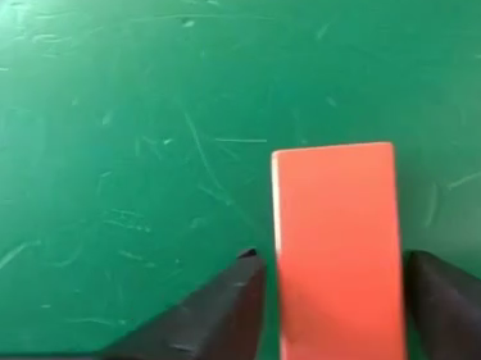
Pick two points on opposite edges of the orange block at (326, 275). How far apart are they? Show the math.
Actual span: about 2.9 cm
Edge pixels: (278, 278), (401, 271)
Span in the image = sqrt((401 - 278)^2 + (278 - 271)^2) = 123 px
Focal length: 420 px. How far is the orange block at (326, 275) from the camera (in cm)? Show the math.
Depth = focal length * actual span / span in the image = 420 * 2.9 / 123 = 9.9 cm
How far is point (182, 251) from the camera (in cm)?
12.4
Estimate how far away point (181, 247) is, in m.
0.12
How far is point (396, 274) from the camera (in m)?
0.10
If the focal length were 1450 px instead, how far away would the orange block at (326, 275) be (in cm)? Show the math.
Depth = focal length * actual span / span in the image = 1450 * 2.9 / 123 = 34.2 cm
